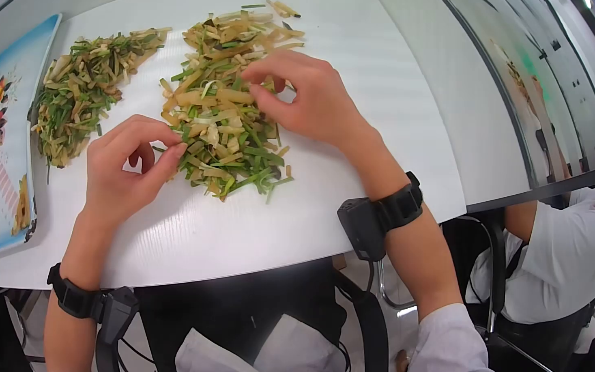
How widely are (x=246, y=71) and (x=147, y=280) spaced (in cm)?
24.3

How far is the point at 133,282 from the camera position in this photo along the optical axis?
0.696 feet

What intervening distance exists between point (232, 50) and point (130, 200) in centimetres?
21.4

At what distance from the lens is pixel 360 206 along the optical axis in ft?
0.81

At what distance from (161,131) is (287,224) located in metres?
0.16

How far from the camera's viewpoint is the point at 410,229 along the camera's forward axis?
243mm

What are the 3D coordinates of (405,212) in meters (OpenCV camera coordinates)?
(0.114, 0.026, 0.241)

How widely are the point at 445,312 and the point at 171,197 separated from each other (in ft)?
1.11

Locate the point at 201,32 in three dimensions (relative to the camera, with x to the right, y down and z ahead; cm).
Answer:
(-12.3, -21.0, 27.0)

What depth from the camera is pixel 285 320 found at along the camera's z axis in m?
0.39

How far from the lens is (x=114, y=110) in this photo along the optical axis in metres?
0.24

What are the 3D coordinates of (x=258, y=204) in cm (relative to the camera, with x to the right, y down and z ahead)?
(-4.1, 2.0, 26.2)

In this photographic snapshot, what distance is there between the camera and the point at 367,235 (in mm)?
252

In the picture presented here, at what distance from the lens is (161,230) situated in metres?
0.23

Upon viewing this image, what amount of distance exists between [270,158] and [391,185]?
0.13 meters

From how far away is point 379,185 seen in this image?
0.818 feet

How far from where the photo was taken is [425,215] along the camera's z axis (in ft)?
0.81
